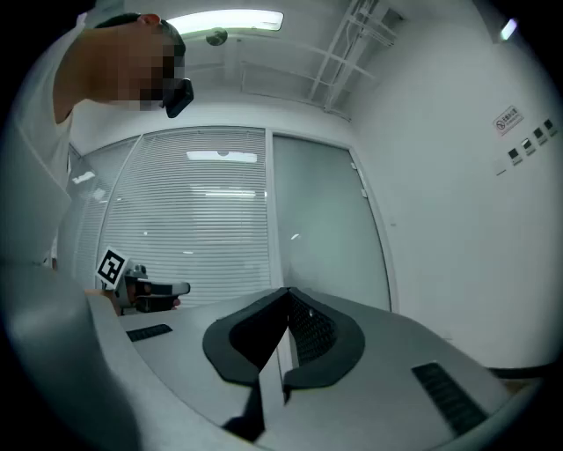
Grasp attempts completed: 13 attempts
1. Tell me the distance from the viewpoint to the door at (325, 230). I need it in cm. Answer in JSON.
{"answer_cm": 88.7}
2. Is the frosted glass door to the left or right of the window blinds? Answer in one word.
Right
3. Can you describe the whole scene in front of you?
I'm in a bright room with pale walls, a glass partition with horizontal blinds, and a frosted glass panel beside it. A person with a pixelated face leans in at the upper left, and a device with a black-and-white square marker is below them. My grey and black gripper fills the bottom of the view, and there are switches and a sign on the wall to the right.
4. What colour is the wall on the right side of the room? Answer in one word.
White
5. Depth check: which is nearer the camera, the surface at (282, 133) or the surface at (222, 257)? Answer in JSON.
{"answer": "surface at (222, 257)"}
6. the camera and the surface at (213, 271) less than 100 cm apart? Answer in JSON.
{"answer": true}
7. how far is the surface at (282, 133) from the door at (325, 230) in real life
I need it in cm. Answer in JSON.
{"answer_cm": 94.7}
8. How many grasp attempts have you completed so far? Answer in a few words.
13 attempts
